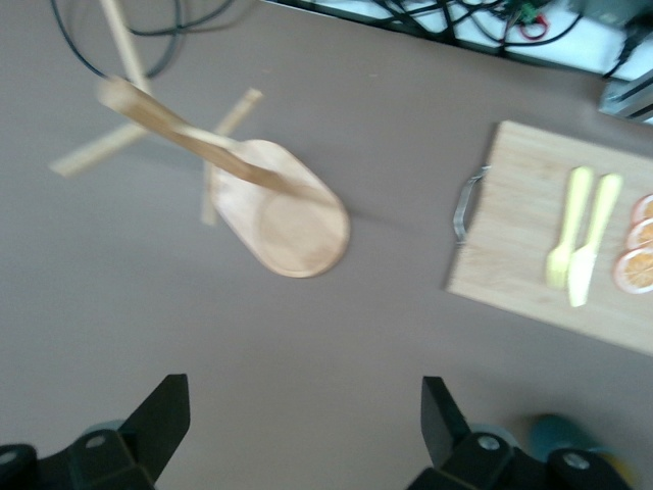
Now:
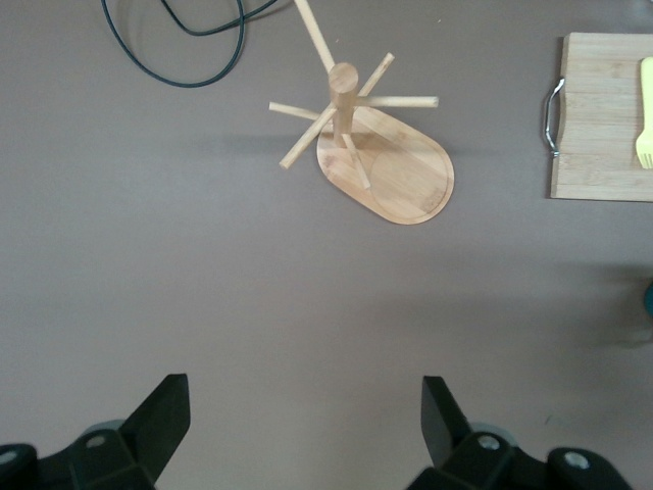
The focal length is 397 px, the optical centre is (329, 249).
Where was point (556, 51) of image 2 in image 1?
[489, 136]
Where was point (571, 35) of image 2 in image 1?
[506, 123]
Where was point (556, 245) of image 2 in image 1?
[441, 343]
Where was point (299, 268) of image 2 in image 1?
[167, 289]
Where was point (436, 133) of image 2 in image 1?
[341, 188]
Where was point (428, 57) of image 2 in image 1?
[352, 109]
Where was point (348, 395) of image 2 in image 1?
hidden
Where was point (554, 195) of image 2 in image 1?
[448, 288]
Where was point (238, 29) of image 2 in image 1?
[171, 37]
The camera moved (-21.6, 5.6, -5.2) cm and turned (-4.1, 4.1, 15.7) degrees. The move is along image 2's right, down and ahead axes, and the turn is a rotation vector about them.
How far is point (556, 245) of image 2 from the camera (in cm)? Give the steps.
Same point in image 1: (441, 343)
Lens distortion: small
Corrected for the turn = (441, 343) rotated by (4.1, -4.1, -15.7) degrees = (427, 284)
Disparity in x = 427 - 556 = -129 px
Pixels from centre = 427 - 329 = 98 px
Depth = (focal length * move right - pixels from centre * move ahead) / disparity = (397 * (-21.6) - 98 * (-5.2)) / (-129) = (-8575.2 - (-509.6)) / (-129) = -8065.6 / (-129) = 62.5 cm
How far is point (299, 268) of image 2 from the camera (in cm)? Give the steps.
Same point in image 1: (167, 289)
Lens distortion: small
Corrected for the turn = (167, 289) rotated by (4.1, -4.1, -15.7) degrees = (148, 309)
Disparity in x = 148 - 299 = -151 px
Pixels from centre = 148 - 329 = -181 px
Depth = (focal length * move right - pixels from centre * move ahead) / disparity = (397 * (-21.6) - (-181) * (-5.2)) / (-151) = (-8575.2 - 941.2) / (-151) = -9516.4 / (-151) = 63.0 cm
